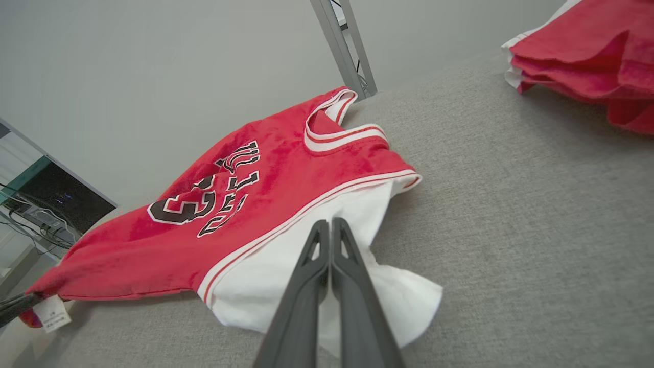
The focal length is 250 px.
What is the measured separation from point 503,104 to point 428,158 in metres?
0.082

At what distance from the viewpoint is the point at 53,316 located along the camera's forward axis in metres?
0.230

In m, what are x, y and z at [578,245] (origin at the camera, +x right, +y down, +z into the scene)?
(0.119, 0.019, 0.114)

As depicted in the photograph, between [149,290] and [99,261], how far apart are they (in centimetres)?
6.9

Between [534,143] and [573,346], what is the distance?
4.91 inches

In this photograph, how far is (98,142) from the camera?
770 millimetres

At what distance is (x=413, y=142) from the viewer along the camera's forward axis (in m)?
0.217

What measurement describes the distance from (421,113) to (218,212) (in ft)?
0.748

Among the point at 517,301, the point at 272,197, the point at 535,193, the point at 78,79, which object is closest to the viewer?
the point at 517,301

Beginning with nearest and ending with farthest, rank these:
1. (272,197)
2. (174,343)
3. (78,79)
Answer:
(174,343) → (272,197) → (78,79)

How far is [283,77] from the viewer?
1.986ft

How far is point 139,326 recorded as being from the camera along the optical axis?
8.21 inches

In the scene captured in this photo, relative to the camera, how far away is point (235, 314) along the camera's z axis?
0.462 feet

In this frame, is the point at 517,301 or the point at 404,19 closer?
the point at 517,301

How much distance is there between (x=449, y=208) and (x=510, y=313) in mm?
66

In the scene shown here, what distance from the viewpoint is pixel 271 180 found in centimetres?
25.0

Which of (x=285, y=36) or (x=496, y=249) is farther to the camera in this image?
(x=285, y=36)

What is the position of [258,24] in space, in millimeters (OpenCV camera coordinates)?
(-146, -384, 532)

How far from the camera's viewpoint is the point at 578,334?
95mm

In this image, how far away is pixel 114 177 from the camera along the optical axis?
34.46 inches

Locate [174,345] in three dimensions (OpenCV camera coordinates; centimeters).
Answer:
(-11.0, 10.3, 17.9)

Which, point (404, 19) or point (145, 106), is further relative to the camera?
point (145, 106)

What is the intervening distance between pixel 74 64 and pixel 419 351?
93.5 cm
